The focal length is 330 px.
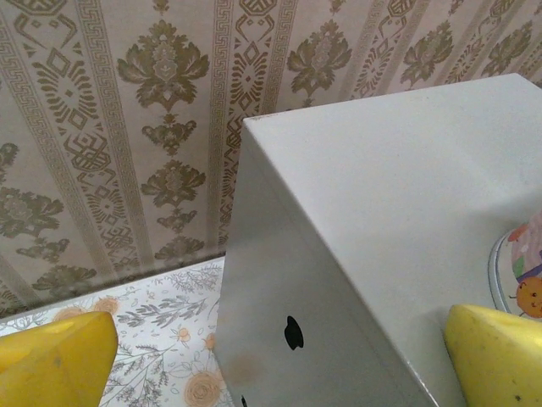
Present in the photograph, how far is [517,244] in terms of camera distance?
110 millimetres

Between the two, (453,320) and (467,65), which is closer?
(453,320)

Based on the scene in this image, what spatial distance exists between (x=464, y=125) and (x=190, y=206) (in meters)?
0.305

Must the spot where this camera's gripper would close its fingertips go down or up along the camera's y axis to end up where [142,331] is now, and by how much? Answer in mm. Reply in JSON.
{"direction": "down", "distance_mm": 124}

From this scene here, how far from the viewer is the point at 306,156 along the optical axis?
0.432 feet

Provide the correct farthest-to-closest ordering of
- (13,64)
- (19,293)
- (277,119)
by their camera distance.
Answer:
(19,293)
(13,64)
(277,119)

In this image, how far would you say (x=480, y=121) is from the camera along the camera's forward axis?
175 mm

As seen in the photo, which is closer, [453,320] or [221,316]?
[453,320]

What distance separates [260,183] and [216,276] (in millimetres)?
357

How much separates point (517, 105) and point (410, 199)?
0.127 meters

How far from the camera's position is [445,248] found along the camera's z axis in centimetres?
11.5

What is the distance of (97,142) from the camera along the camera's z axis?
280 millimetres

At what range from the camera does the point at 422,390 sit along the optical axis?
0.085 metres

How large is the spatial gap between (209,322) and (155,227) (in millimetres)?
142

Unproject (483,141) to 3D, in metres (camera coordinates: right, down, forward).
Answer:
(0.105, -0.031, 0.163)

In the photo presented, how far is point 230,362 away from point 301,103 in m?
0.268

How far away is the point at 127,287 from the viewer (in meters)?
0.437

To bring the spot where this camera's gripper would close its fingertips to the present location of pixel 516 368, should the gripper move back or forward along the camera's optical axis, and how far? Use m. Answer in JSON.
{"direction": "back", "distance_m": 0.026}

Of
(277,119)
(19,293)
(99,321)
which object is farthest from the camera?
(19,293)

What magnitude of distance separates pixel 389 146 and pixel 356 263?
6.5cm

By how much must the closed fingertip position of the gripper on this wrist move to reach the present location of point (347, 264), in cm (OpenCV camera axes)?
(2.1, -1.5, 1.0)

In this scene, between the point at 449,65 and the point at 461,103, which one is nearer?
the point at 461,103

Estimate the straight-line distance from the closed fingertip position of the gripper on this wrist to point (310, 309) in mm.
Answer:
39

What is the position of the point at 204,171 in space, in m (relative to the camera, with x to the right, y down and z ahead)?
(-0.076, -0.035, 0.361)

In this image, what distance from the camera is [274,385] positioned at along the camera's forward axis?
0.671 ft

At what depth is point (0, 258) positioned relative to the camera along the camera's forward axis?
33.5 cm

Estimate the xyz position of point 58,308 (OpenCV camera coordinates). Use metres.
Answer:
(-0.268, 0.129, 0.406)
